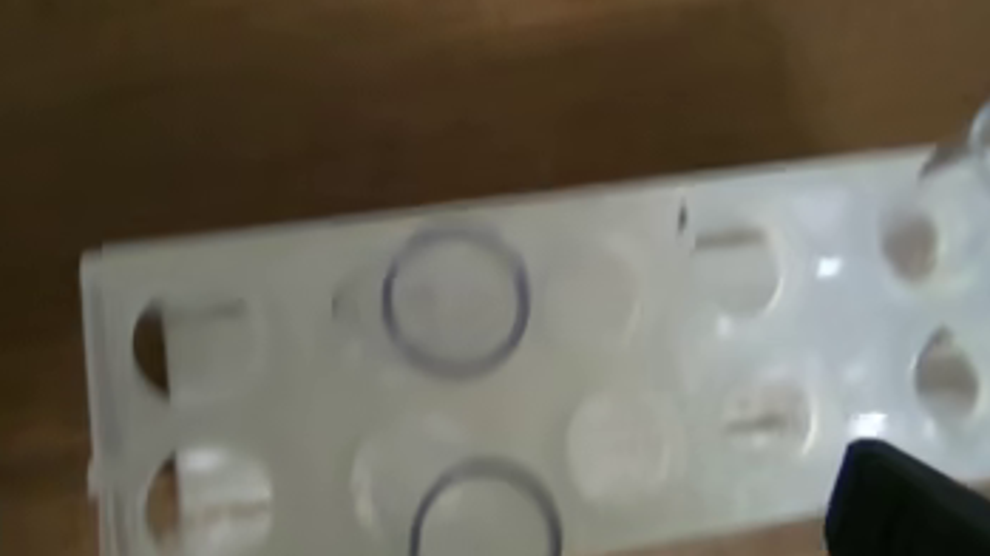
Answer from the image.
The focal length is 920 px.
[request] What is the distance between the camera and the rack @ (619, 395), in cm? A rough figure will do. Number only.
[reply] 14
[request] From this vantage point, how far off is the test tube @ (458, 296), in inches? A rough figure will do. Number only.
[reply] 6
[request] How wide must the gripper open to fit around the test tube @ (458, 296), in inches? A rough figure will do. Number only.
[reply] 1
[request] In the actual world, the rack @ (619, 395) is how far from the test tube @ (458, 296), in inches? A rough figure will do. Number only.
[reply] 1
